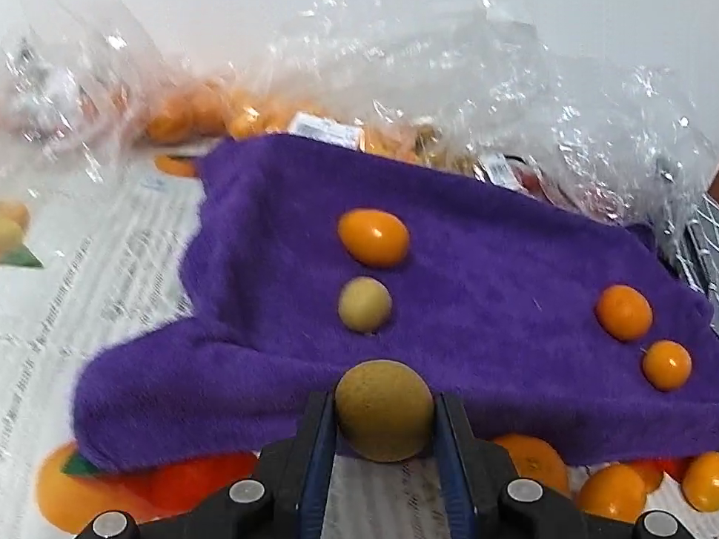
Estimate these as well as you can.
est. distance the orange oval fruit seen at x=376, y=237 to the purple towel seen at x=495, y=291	8.8 centimeters.
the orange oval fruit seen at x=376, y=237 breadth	3.8 centimeters.
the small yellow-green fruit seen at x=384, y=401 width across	2.5 centimeters.
